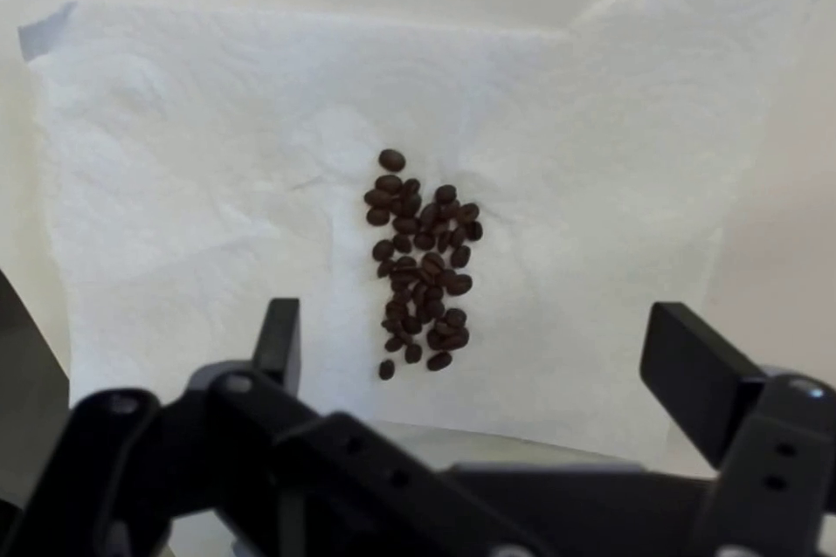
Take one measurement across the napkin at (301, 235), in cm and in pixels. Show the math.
Physical size: about 28.5 cm
Edges: (54, 257), (733, 198)
Size in the image = sqrt((733 - 54)^2 + (257 - 198)^2) = 682 px
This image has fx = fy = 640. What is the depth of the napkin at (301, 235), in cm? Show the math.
Distance from the camera = focal length * physical size / size in the image = 640 * 28.5 / 682 = 26.7 cm
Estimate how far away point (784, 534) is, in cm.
7.3
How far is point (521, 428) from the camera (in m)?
0.305
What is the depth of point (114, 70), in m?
0.248
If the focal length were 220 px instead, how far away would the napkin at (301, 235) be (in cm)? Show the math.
Distance from the camera = focal length * physical size / size in the image = 220 * 28.5 / 682 = 9.2 cm
